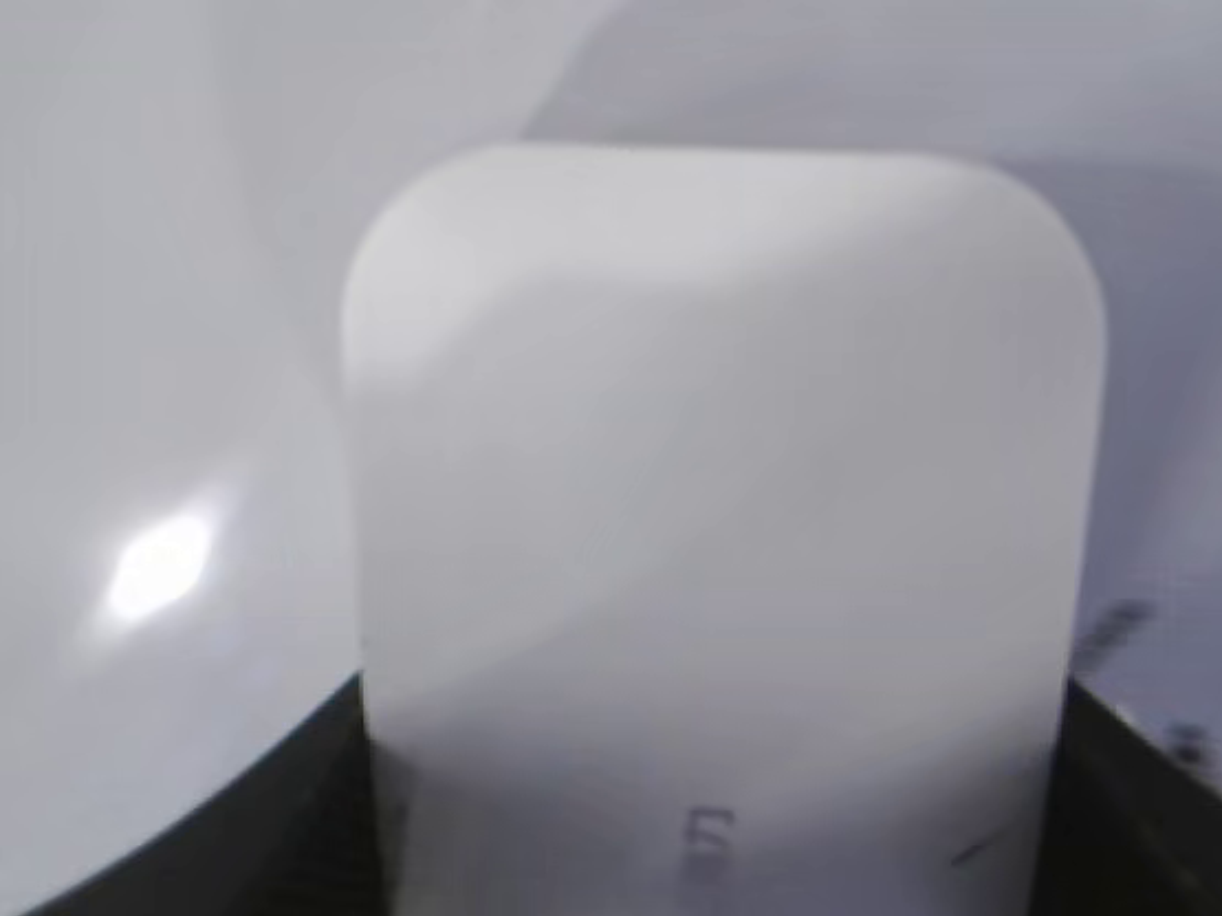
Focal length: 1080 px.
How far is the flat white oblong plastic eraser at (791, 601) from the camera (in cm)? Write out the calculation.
Physical span ~ 5.9 cm
Edges: (362, 601), (1075, 601)
Apparent span = 1075 - 362 = 713 px
Depth = focal length * physical span / apparent span = 1080 * 5.9 / 713 = 8.9 cm
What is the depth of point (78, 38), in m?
0.11
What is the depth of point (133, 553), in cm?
13.0
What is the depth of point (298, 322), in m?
0.12
